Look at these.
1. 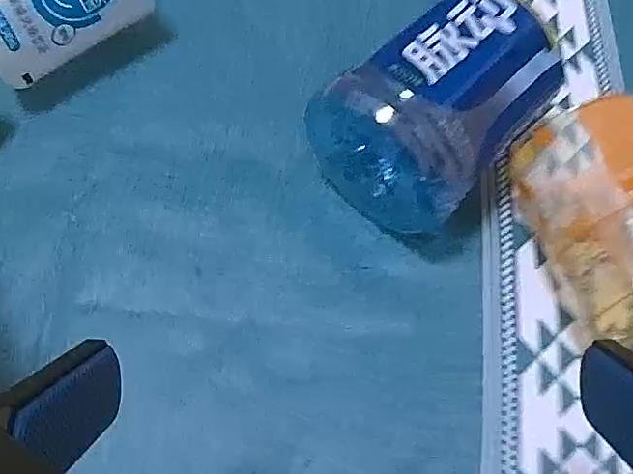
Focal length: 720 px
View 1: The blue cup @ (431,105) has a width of 5.5 cm.
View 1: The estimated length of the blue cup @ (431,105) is 9.7 cm.
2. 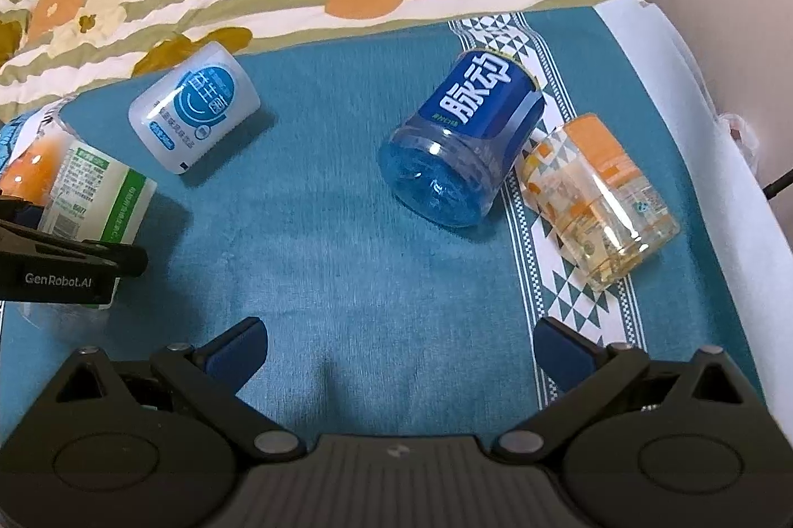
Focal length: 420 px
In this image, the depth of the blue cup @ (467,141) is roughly 18.2 cm.
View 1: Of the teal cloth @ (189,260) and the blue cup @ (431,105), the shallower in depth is the blue cup.
